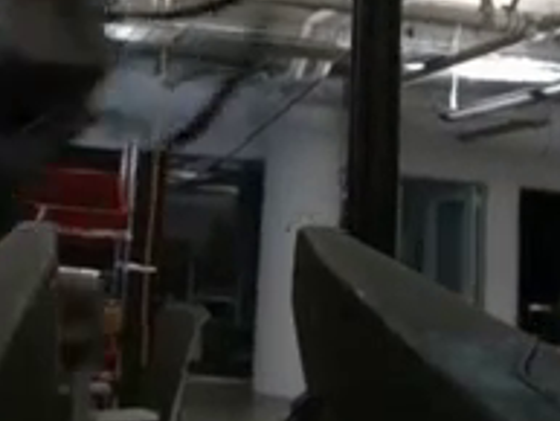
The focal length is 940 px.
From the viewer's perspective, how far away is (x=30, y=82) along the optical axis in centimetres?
44.8

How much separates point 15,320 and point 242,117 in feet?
16.941

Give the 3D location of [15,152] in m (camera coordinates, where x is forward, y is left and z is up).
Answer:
(0.448, 0.130, 0.028)

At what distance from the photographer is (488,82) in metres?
5.911

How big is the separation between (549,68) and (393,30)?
17.275ft

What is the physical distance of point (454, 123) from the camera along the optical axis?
5.877 m

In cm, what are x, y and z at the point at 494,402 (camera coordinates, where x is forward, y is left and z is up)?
(7.1, -1.5, -1.3)

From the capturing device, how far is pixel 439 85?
590.1 cm

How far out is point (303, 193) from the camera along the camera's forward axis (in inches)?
203.99

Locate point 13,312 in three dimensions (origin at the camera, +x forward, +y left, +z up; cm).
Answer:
(7.9, 2.3, -0.9)

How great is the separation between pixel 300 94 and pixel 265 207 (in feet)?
2.337

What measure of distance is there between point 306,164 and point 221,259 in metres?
0.730

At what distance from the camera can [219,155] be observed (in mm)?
5104

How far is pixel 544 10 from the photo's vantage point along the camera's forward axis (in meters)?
5.320

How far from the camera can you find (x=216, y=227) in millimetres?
4974

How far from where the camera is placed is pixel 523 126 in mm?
5977
